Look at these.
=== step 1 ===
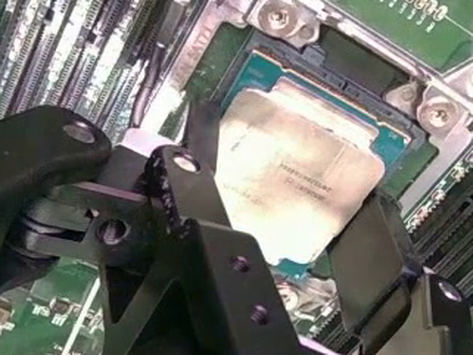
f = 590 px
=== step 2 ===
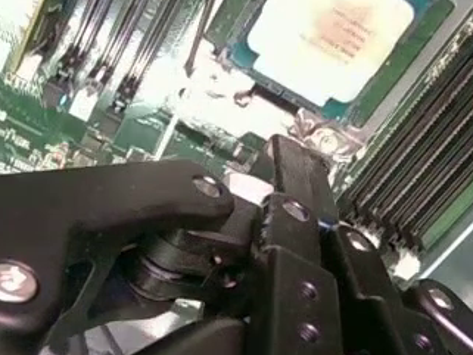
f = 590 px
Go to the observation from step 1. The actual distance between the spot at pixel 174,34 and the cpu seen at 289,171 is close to 4.3cm.
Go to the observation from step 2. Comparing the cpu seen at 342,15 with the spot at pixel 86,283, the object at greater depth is the cpu seen at 342,15.
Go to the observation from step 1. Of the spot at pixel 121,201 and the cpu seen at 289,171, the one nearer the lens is the spot at pixel 121,201.
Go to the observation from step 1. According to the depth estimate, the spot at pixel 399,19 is 13.7cm from the camera.
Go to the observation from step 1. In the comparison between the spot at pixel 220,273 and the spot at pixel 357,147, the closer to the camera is the spot at pixel 220,273.
